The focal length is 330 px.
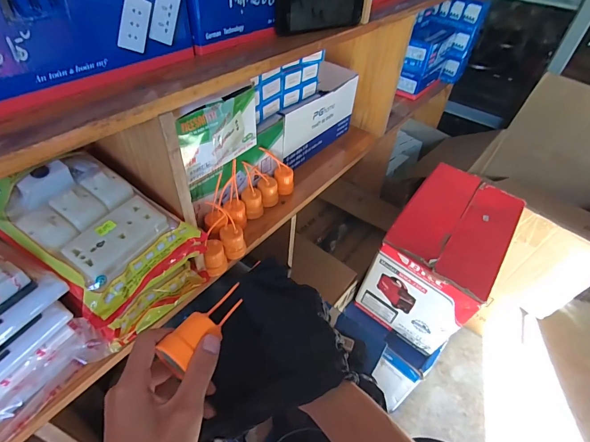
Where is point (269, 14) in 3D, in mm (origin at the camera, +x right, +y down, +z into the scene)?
(-35, -284, 460)

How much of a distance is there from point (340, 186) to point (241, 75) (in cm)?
76.6

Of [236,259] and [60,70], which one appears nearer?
[60,70]

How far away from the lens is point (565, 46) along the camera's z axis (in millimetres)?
1040

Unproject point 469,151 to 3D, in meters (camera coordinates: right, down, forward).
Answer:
(0.679, -0.271, 1.299)

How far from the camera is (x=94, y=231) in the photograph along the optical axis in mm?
362

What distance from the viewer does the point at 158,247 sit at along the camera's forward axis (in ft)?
1.29

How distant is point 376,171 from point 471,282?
0.53 m

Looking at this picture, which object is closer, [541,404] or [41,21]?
[41,21]

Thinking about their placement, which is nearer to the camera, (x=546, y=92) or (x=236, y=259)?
(x=236, y=259)

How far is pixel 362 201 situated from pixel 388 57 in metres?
0.44

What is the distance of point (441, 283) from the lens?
67.9 cm

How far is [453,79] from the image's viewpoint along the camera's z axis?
1207 millimetres

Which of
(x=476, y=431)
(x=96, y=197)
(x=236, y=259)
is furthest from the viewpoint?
(x=476, y=431)

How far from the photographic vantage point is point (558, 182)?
111.1 cm

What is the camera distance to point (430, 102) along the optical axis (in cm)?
137.2

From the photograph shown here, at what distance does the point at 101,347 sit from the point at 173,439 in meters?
0.23

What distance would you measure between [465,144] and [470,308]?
0.85 metres

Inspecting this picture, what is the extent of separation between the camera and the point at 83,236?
1.181 feet

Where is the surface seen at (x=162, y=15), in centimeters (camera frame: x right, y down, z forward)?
(-13.7, -21.3, 34.6)

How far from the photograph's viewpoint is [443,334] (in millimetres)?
766

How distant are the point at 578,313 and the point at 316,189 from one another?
4.289 ft

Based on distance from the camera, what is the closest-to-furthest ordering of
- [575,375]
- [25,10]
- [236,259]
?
[25,10]
[236,259]
[575,375]
